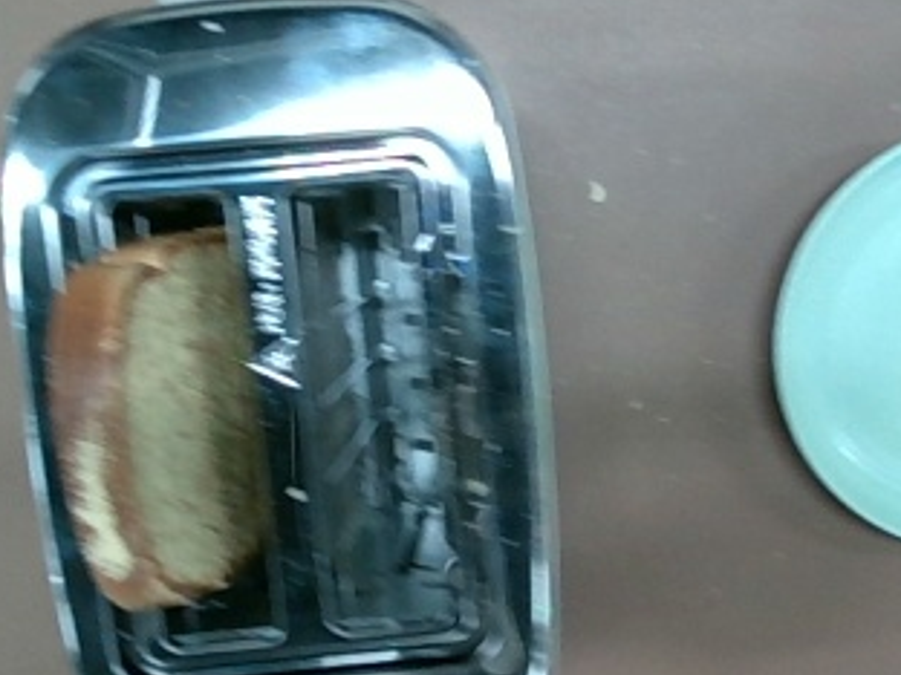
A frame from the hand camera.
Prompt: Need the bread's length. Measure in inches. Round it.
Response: about 4 in

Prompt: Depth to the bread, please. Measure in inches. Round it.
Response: about 12 in

